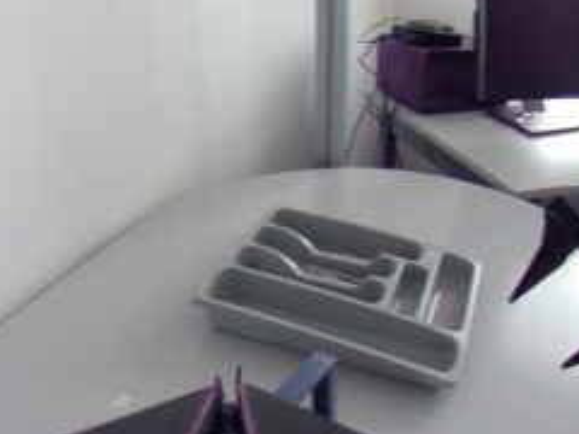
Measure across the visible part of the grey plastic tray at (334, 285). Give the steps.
Physical size ≈ 35.8 cm
Edge pixels: (230, 261), (466, 324)
Size in pixels = sqrt((466 - 230)^2 + (324 - 261)^2) = 244 px
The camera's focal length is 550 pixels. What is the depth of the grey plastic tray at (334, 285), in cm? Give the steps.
Depth = focal length * physical size / size in pixels = 550 * 35.8 / 244 = 80.7 cm
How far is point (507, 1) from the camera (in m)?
1.19
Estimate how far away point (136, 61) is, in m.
0.92
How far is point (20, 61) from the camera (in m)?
0.71
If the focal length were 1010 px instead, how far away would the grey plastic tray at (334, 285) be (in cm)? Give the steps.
Depth = focal length * physical size / size in pixels = 1010 * 35.8 / 244 = 148.2 cm
